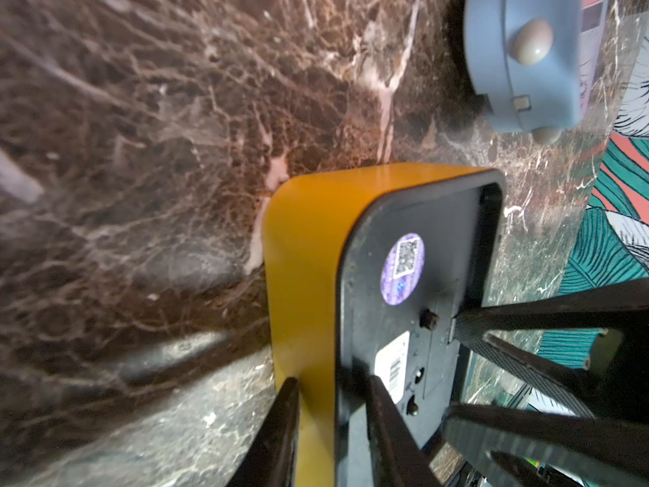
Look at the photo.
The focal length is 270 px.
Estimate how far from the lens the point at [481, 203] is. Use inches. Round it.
Somewhere near 5 inches.

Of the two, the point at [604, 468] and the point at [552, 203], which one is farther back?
The more distant is the point at [552, 203].

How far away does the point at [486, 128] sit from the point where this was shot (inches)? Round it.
It's 7 inches away.

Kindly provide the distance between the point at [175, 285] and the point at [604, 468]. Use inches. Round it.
Approximately 5 inches.

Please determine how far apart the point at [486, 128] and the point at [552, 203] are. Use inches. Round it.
Just about 10 inches.

